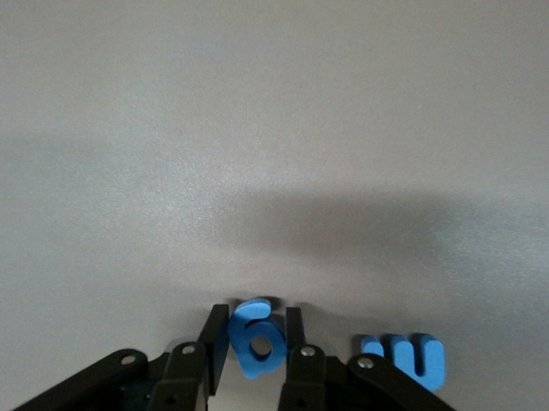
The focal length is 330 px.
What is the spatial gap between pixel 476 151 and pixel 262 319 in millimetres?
129

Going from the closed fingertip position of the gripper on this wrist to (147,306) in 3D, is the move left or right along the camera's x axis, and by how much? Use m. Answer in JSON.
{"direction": "left", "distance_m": 0.059}

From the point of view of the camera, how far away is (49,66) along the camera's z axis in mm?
179

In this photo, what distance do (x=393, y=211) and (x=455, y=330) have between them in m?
0.066

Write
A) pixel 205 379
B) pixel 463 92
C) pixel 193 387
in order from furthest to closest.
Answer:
pixel 463 92 > pixel 205 379 > pixel 193 387

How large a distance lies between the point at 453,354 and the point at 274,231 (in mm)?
107

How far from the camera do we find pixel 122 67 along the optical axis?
6.88 inches

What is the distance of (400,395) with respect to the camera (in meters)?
0.094

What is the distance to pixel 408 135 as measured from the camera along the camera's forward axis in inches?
6.33

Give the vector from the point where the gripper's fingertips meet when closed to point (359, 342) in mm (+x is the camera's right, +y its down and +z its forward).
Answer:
(52, 5, 2)

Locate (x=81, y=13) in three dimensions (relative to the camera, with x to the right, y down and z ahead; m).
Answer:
(-0.105, -0.105, 0.176)

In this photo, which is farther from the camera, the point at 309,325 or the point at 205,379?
the point at 309,325

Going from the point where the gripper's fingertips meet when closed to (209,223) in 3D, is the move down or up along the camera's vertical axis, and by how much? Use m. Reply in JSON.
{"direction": "up", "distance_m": 0.055}

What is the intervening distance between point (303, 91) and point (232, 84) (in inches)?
1.44

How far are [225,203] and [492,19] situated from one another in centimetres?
15.5

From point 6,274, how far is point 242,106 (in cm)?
16.3

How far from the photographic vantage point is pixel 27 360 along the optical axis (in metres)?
0.186

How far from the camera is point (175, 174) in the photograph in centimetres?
17.3

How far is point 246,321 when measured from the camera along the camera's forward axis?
0.150 metres

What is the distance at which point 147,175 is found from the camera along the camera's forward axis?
0.175 metres

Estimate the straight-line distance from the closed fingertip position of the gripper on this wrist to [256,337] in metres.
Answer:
0.002

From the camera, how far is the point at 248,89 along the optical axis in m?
0.168

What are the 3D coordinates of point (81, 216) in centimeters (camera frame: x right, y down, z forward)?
(-10.6, 0.4, 18.0)

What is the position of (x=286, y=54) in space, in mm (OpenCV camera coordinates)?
(4, -78, 165)

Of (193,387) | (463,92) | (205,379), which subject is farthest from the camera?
(463,92)

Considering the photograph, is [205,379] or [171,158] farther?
[171,158]

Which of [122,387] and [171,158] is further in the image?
[171,158]
